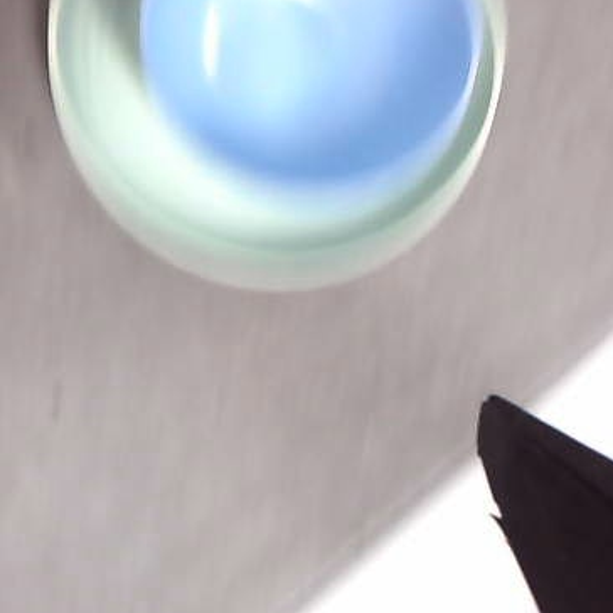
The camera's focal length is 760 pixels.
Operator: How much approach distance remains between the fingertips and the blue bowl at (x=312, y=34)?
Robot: 257mm
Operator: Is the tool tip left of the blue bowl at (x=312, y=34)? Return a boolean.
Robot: true
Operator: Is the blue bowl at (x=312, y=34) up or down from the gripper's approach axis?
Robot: up
